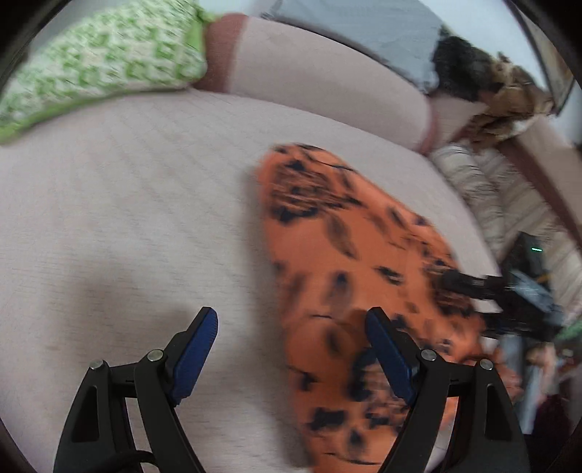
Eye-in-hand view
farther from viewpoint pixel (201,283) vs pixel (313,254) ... pixel (201,283)
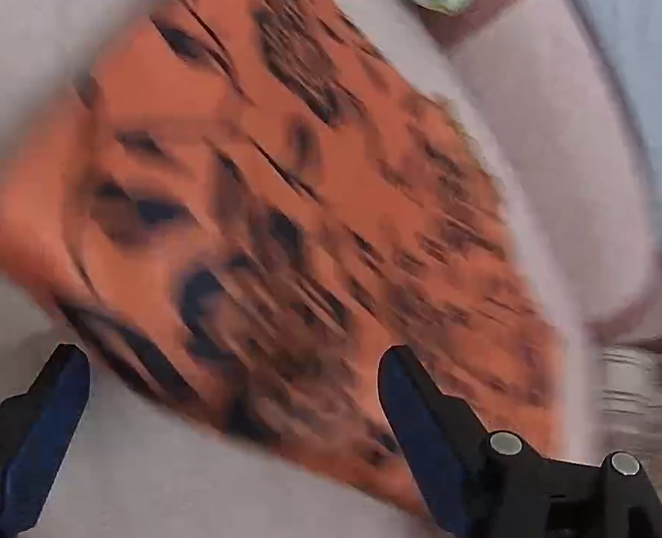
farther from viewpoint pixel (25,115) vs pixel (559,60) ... pixel (559,60)
